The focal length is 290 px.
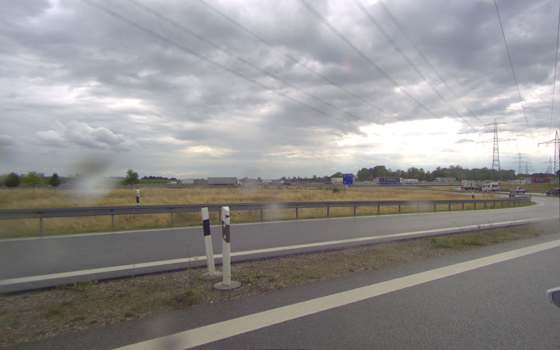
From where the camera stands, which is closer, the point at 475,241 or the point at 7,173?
the point at 475,241

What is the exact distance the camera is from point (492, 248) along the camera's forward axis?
621 centimetres

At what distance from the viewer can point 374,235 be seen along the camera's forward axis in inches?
322

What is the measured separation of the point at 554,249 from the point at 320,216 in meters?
8.55

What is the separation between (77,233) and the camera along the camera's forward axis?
343 inches

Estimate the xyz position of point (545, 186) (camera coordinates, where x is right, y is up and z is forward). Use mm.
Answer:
(64254, -2220, 69957)

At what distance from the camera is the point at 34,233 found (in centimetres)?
901

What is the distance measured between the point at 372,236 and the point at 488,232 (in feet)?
12.5

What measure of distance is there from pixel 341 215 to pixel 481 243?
7.94 metres

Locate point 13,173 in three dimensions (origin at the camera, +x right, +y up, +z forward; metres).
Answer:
(-74.51, 0.81, 79.71)

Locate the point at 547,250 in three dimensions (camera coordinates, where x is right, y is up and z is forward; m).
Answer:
(5.73, -1.53, 6.22)

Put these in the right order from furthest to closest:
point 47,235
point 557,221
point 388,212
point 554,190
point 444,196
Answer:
point 554,190 → point 444,196 → point 388,212 → point 557,221 → point 47,235

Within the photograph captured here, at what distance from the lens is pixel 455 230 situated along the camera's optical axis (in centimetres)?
925

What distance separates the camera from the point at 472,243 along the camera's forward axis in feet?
23.2

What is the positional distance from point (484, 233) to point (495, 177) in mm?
80283

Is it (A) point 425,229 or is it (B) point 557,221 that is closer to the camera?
(A) point 425,229

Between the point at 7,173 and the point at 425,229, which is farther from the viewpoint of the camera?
the point at 7,173

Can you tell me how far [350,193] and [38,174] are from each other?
231ft

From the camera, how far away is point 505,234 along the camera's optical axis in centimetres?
815

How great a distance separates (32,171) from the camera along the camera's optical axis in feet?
216

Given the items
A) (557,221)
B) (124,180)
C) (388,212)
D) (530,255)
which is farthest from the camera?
(124,180)

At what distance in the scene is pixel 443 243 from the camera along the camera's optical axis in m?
6.98

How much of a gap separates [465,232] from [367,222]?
134 inches
